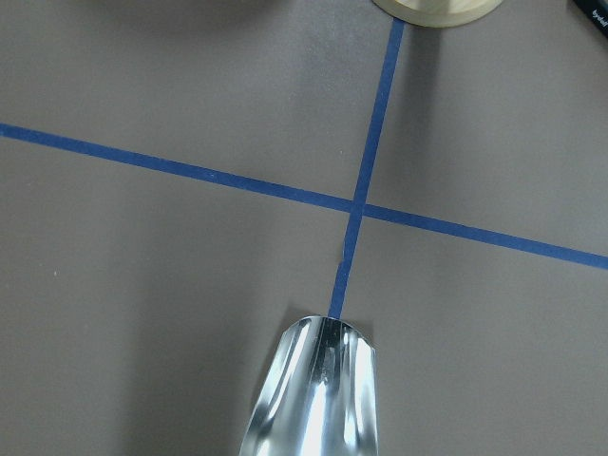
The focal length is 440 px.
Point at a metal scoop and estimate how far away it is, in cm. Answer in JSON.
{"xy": [315, 408], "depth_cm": 31.6}
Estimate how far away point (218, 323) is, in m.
0.342
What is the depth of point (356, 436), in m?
0.316
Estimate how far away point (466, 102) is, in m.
0.355
